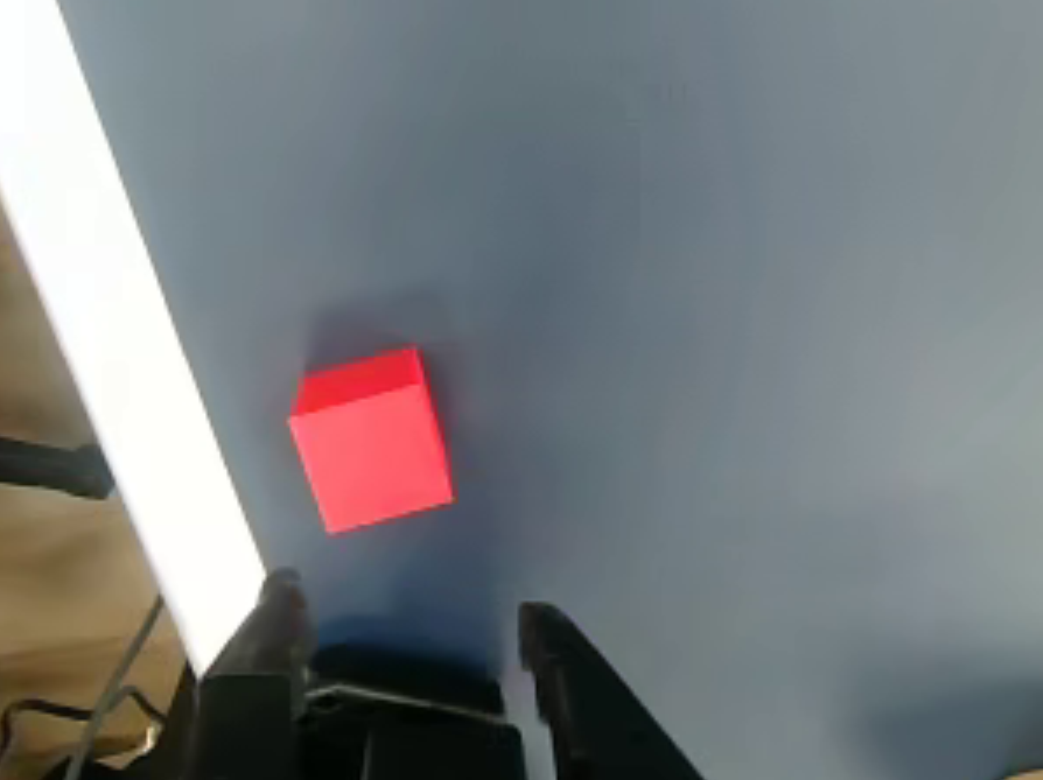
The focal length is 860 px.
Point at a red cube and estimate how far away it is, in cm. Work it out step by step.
Position in the image: (372, 438)
Edge pixels: (301, 459), (439, 422)
Span in pixels = √((439 − 301)² + (459 − 422)²) = 143 px
Actual span ≈ 3.0 cm
Depth = focal length × actual span / span in pixels = 860 × 3.0 / 143 = 18.0 cm
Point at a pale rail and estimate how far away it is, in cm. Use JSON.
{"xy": [68, 239], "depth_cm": 19.1}
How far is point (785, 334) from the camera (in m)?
0.209
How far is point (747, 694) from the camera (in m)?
0.246
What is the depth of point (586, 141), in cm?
19.1
